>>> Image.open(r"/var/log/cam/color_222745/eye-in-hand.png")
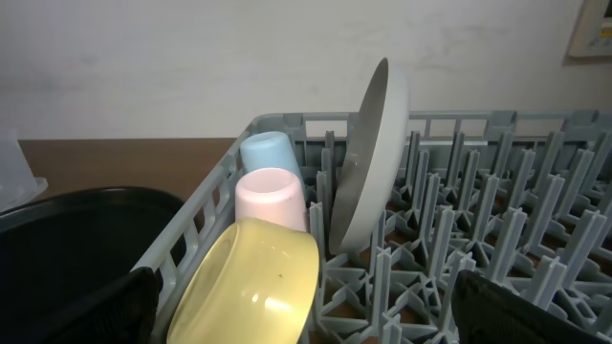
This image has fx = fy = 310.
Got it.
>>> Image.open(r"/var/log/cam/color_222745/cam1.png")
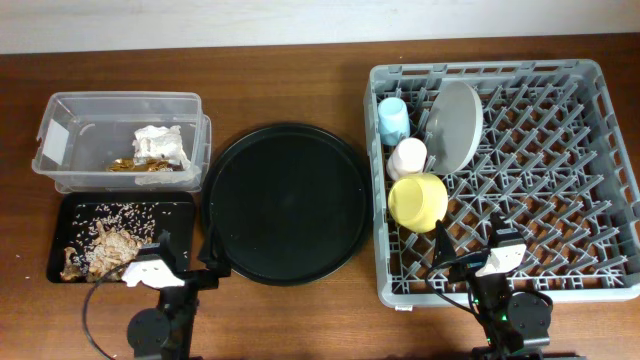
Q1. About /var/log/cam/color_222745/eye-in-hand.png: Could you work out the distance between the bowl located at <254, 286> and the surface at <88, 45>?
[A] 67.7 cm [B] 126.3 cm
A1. [A] 67.7 cm

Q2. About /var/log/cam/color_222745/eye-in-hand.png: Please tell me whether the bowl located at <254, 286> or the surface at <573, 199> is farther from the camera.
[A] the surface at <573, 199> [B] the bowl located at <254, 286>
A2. [A] the surface at <573, 199>

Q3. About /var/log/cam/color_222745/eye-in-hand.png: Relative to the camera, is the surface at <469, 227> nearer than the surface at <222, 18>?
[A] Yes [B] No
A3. [A] Yes

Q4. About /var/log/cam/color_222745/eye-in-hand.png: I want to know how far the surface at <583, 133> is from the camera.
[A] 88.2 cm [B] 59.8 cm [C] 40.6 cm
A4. [C] 40.6 cm

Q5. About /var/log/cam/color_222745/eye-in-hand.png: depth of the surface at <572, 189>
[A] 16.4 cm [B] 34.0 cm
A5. [B] 34.0 cm

